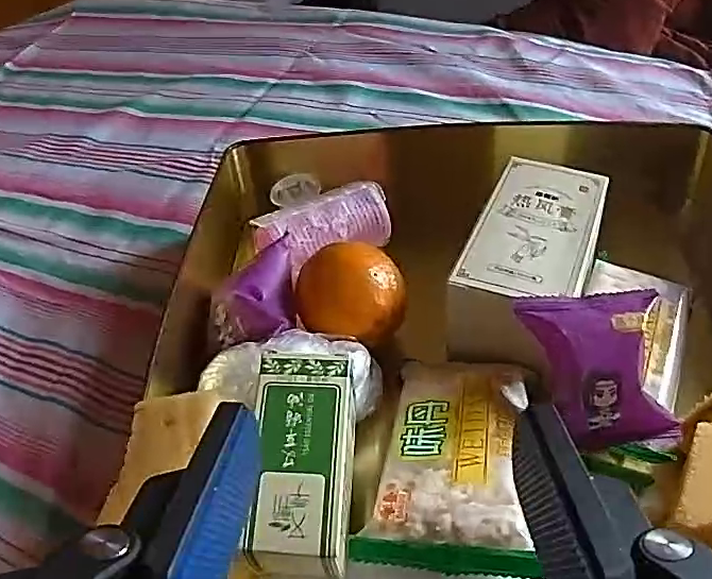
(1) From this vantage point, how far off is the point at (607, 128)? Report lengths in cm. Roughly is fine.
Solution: roughly 33 cm
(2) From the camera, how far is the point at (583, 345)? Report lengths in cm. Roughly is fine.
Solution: roughly 22 cm
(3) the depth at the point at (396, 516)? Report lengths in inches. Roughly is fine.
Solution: roughly 8 in
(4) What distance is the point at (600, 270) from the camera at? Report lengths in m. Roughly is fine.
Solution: roughly 0.29 m
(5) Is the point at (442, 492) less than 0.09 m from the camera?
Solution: no
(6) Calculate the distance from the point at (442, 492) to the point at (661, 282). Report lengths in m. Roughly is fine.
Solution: roughly 0.16 m
